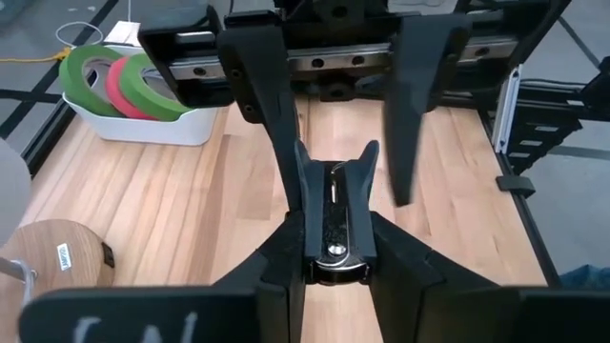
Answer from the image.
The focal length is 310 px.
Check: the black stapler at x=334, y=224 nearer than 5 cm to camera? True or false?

false

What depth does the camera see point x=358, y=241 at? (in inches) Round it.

about 3 in

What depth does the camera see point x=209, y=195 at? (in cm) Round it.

about 45 cm

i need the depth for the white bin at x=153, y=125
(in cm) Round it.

about 45 cm

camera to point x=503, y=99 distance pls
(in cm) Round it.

about 55 cm

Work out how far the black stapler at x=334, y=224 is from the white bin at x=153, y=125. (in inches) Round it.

about 17 in

